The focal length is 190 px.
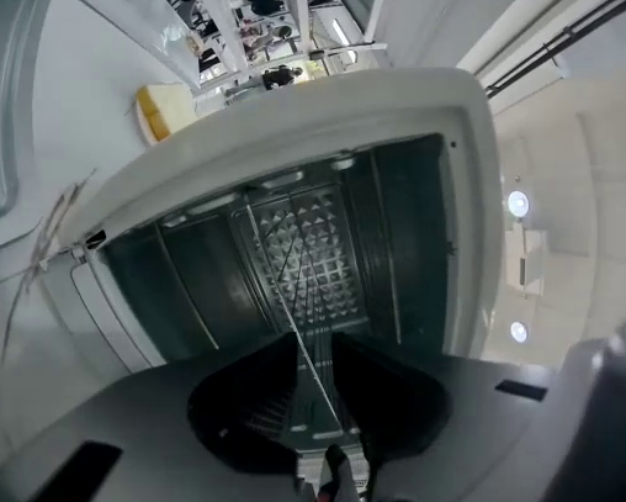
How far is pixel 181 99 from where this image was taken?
20.0cm

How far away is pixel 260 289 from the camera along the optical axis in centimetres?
36.3

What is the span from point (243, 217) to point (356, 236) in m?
0.205

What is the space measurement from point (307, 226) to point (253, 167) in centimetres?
25.9

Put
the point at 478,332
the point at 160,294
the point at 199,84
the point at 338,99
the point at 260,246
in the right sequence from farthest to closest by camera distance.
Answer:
the point at 199,84 > the point at 260,246 > the point at 160,294 > the point at 478,332 > the point at 338,99

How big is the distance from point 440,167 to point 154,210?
14.0cm

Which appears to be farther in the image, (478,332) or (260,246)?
(260,246)

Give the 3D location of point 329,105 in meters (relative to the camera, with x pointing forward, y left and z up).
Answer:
(0.058, -0.006, 0.054)

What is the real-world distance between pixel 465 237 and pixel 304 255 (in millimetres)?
284

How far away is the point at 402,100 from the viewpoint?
0.057 metres

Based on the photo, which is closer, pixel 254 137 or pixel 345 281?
pixel 254 137

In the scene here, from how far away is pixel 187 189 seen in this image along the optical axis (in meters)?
0.071

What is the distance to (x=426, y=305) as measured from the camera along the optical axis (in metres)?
0.121

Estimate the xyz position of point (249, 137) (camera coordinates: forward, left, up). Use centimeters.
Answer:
(6.2, 2.4, 4.3)

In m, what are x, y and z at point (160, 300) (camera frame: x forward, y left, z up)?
(0.132, 0.130, -0.043)

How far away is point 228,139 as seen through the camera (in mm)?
62

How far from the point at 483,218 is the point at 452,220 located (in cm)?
1.6

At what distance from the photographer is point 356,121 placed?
0.202 feet

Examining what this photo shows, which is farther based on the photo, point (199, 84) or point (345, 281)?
point (199, 84)

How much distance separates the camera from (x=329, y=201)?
0.315 meters

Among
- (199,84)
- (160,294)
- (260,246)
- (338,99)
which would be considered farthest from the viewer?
(199,84)

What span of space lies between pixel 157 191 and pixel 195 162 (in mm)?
25

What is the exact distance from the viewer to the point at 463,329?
0.093 metres
